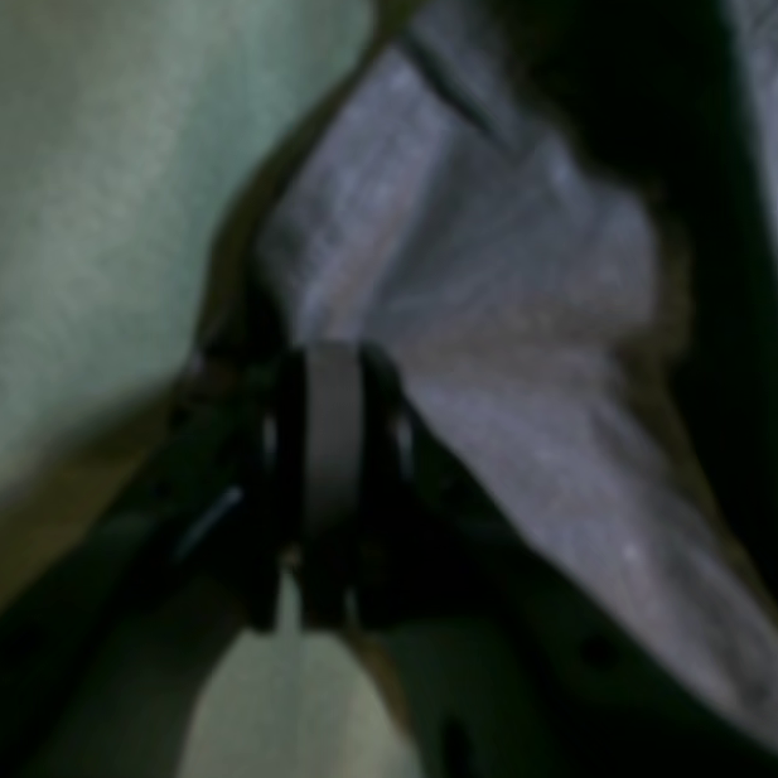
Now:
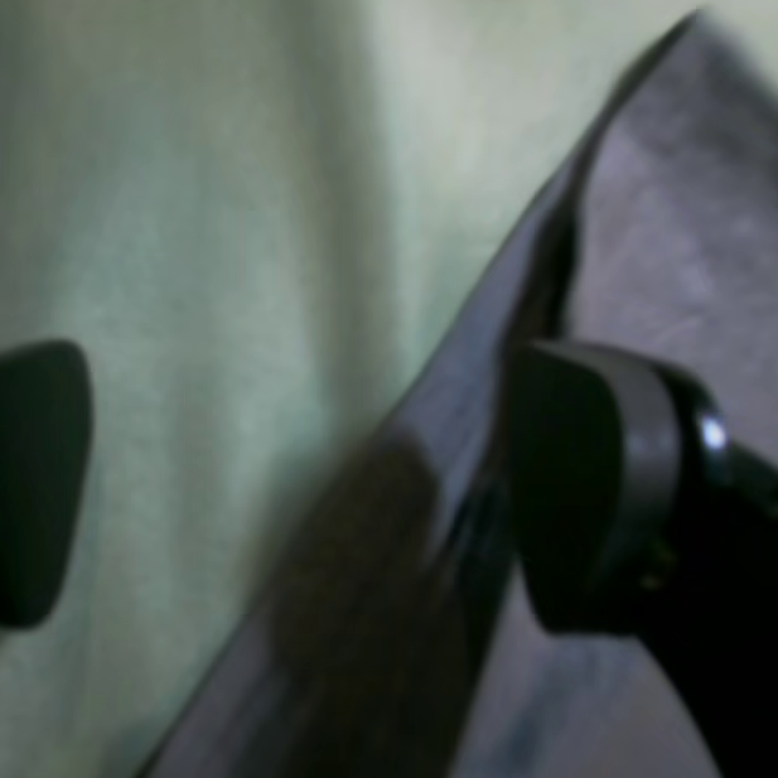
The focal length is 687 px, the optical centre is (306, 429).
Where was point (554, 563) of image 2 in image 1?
on the gripper
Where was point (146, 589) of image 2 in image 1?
[271, 63]
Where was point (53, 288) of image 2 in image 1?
out of view
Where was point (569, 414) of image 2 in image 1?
on the gripper
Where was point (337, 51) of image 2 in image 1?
out of view
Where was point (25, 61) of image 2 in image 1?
out of view
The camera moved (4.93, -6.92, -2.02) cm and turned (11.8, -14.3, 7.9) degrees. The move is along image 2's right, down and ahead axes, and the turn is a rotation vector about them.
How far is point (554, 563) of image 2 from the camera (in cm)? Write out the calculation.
Same point in image 1: it moves with the camera, so can't triangulate
Estimated depth ≈ 8.8 cm
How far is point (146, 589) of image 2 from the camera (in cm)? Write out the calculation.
Same point in image 1: (271, 63)
Lens distortion: small
Without the rotation = (271, 63) rotated by (-11.8, 14.3, -7.9) degrees = (403, 222)
Disparity in y = 222 - 589 = -367 px
Pixels from centre = 222 - 429 = -207 px
Depth = (focal length · move down - pixels from centre · move ahead) / disparity = (687 · (-6.92) - (-207) · (-2.02)) / (-367) = (-4754.04 - 418.14) / (-367) = -5172.18 / (-367) = 14.1 cm
